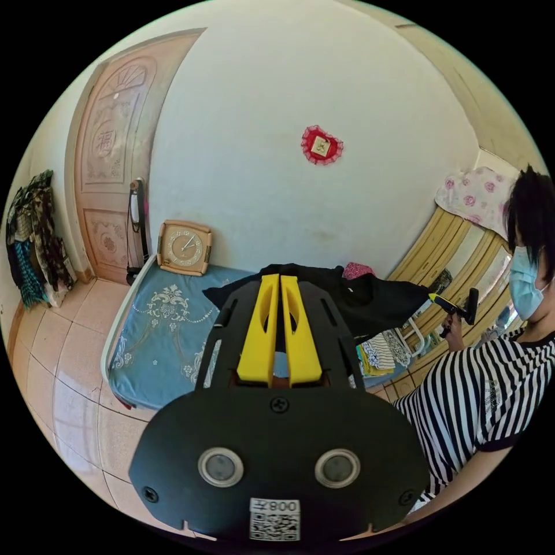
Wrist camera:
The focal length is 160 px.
**the spot at pixel 329,227 vs the blue patterned sheet at 155,329, which is further away
Answer in a sentence.**
The spot at pixel 329,227 lies farther out.

**Identify the one closer to the camera: the clock at 184,247 or the spot at pixel 165,400. Tell me briefly.**
The spot at pixel 165,400, it seems.

**Seen from the camera, which is farther off, the spot at pixel 167,399 or the spot at pixel 412,324? Answer in a sentence.**
The spot at pixel 412,324 sits farther back.

**Could you estimate how far the spot at pixel 189,339 is from the camera? Tell me briefly.**
0.761 m.

**Which object, the spot at pixel 251,368 or the spot at pixel 277,241, has more distance to the camera? Tell me briefly.**
Looks like the spot at pixel 277,241.

